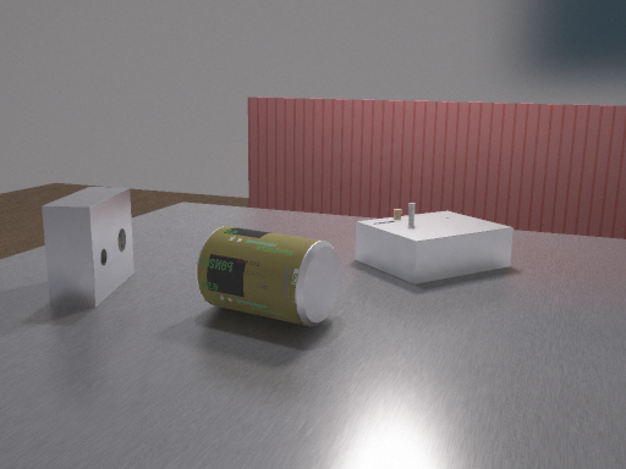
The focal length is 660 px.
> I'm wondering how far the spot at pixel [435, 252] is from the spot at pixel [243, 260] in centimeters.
Approx. 23.2 centimetres.
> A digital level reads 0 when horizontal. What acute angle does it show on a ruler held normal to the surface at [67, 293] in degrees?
Approx. 0 deg.
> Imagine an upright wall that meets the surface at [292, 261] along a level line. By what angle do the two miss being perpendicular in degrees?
Approx. 48 deg.
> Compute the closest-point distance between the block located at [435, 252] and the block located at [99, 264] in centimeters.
Approx. 25.2 centimetres.
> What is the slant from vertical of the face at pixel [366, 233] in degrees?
Approx. 0 deg.
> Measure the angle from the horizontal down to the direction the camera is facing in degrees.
Approx. 13 deg.
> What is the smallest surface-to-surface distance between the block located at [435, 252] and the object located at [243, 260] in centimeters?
Approx. 12.1 centimetres.
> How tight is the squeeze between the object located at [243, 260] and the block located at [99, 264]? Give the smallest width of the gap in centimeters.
Approx. 9.6 centimetres.
